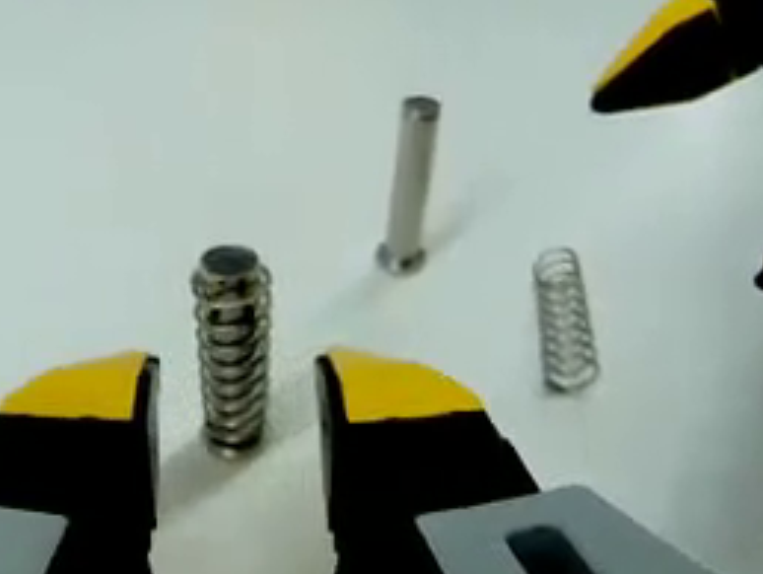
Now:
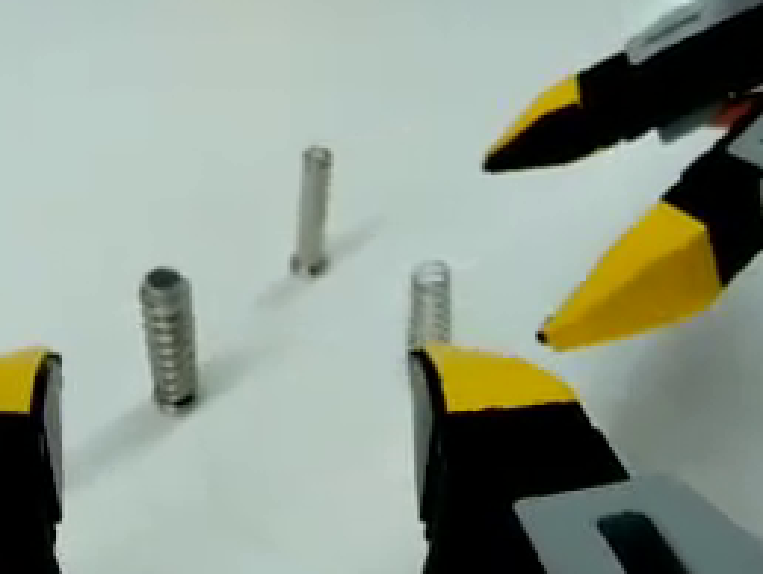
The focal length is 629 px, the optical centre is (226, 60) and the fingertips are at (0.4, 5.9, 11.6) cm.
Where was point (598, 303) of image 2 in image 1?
out of view
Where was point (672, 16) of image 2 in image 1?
out of view
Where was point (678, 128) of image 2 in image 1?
out of view
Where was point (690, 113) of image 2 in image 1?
out of view
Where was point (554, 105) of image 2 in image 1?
[681, 17]
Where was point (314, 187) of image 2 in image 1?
[416, 150]
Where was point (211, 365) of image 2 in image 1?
[282, 388]
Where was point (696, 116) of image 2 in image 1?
out of view
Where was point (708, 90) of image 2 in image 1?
out of view
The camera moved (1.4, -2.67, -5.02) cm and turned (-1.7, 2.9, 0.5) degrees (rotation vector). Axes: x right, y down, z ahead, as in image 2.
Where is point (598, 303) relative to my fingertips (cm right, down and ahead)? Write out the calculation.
Match in image 1: out of view, so can't triangulate
Depth ~ 12.5 cm
Right of the camera ~ 9.0 cm
Down from the camera ~ 5.9 cm
Offset = (right, down, depth) - fingertips = (9.0, 5.9, 12.5) - (0.4, 5.9, 11.6) = (8.6, 0.0, 0.9) cm
Is that point where the fingertips would close? no
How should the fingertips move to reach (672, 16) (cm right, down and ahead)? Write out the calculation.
Match in image 1: out of view, so can't triangulate
Depth ~ 19.5 cm
Right of the camera ~ 17.0 cm
Down from the camera ~ -1.7 cm
Offset = (right, down, depth) - fingertips = (17.0, -1.7, 19.5) - (0.4, 5.9, 11.6) = (16.6, -7.6, 7.9) cm
Is that point where the fingertips would close? no
